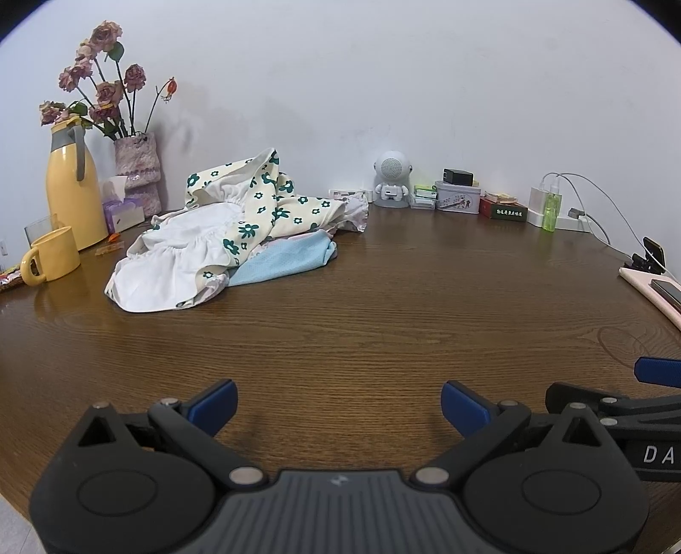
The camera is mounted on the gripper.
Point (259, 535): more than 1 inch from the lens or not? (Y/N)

Y.

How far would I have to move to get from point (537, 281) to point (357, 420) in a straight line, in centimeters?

Roughly 31.2 centimeters.

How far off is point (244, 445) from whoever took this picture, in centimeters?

About 15.7 centimeters.

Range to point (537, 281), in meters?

Approximately 0.346 meters.

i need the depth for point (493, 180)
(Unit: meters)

Maybe 0.683 meters.

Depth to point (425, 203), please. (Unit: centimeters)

Point (425, 203) sits about 67.3 centimeters away.

